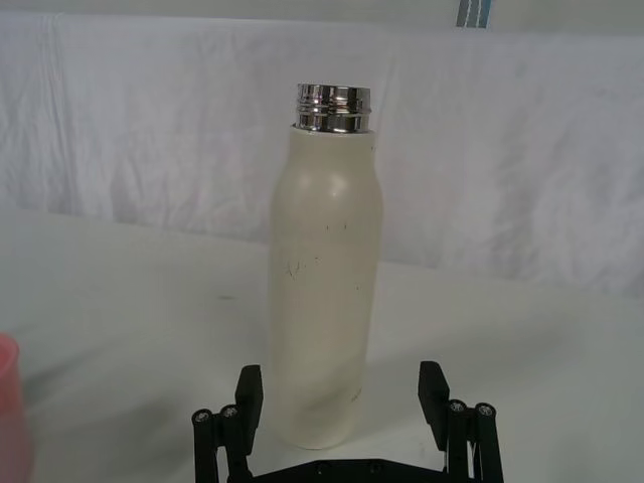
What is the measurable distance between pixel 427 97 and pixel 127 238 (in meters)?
0.482

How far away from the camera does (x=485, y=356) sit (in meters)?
0.374

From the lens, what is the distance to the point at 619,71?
1.579ft

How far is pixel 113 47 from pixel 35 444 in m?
0.572

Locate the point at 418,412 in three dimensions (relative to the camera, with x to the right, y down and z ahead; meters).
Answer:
(0.072, 0.127, 0.304)

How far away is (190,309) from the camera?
0.424 m

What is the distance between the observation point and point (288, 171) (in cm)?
22.4

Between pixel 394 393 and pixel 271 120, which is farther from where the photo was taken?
pixel 271 120

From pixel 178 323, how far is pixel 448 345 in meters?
0.269

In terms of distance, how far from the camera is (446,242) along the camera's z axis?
596 mm

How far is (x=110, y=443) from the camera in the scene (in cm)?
26.1

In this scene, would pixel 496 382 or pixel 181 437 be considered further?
pixel 496 382

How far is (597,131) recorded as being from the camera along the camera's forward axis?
506 mm

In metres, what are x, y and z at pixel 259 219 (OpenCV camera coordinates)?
(-0.108, -0.046, 0.648)

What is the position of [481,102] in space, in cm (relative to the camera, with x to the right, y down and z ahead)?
(20.7, -19.3, 52.2)

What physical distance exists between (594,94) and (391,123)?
0.830ft

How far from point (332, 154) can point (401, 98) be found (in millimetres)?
376

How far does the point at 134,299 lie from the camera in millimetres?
435

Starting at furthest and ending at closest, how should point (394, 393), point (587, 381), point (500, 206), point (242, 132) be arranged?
point (242, 132), point (500, 206), point (587, 381), point (394, 393)

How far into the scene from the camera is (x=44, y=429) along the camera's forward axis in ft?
0.879

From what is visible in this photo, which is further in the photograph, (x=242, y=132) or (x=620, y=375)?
(x=242, y=132)

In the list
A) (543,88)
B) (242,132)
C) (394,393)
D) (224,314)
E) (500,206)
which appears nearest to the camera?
(394,393)

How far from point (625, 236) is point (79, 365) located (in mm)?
667
